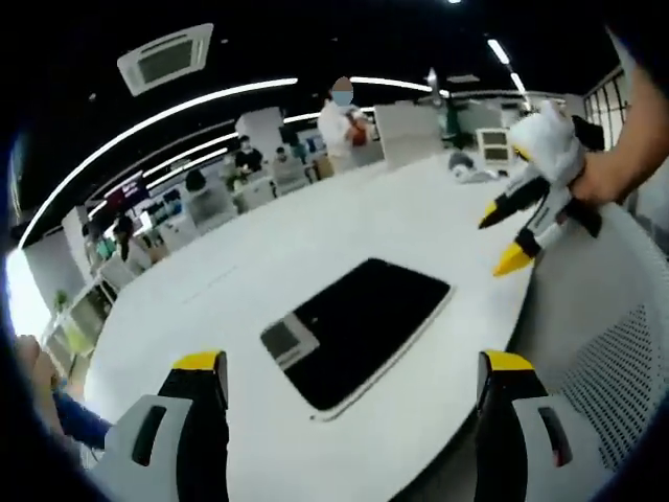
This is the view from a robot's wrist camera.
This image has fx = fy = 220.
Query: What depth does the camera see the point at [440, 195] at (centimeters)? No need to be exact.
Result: 62 centimeters
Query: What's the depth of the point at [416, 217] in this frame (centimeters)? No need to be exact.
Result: 51 centimeters
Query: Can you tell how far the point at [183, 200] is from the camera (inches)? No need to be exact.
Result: 59 inches
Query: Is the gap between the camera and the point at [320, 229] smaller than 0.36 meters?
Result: no
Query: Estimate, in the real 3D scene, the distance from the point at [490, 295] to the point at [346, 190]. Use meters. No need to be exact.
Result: 0.77 meters
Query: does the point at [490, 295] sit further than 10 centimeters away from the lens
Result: yes
